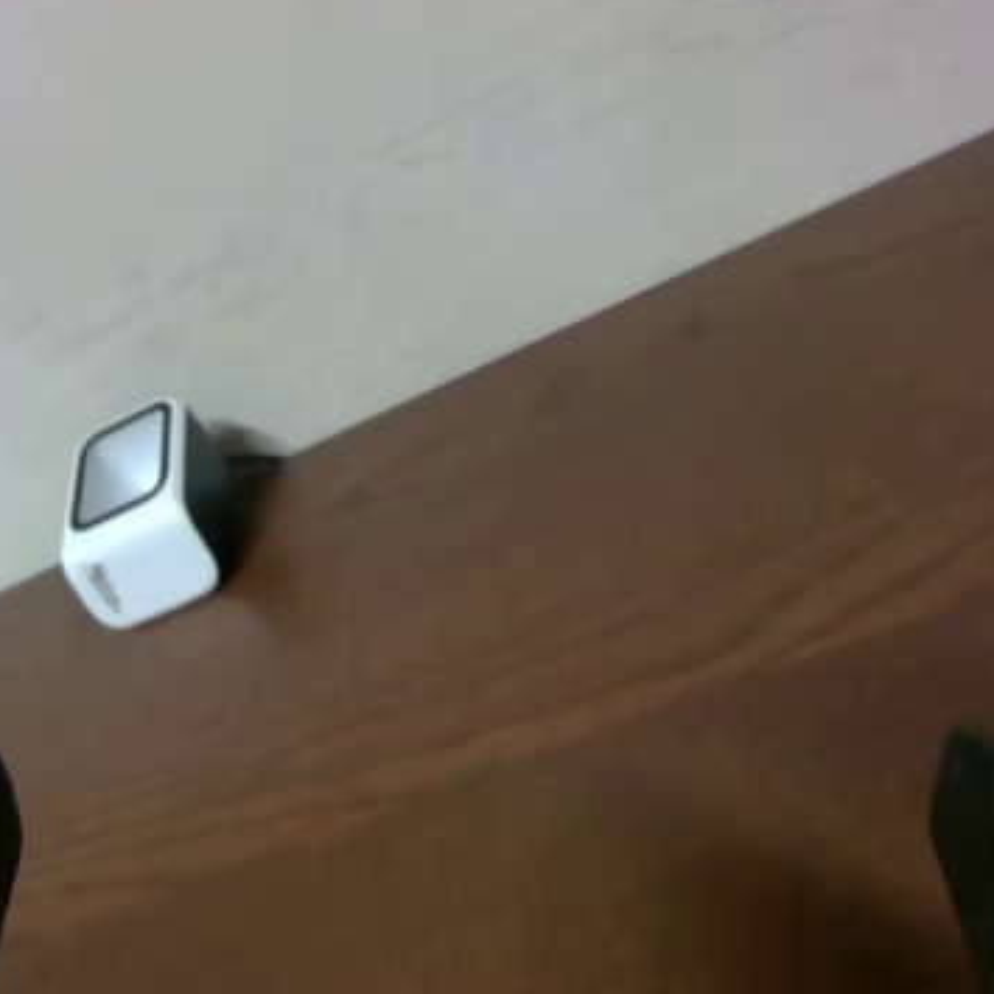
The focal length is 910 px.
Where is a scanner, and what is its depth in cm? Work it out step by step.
Position in the image: (147, 513)
Edge pixels: (62, 557), (230, 473)
Size in pixels = sqrt((230 - 62)**2 + (557 - 473)**2) = 188 px
Physical size ~ 11.4 cm
Distance from the camera = focal length * physical size / size in pixels = 910 * 11.4 / 188 = 55.2 cm
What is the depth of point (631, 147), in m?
0.548
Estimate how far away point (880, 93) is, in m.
0.533
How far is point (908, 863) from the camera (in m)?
0.234
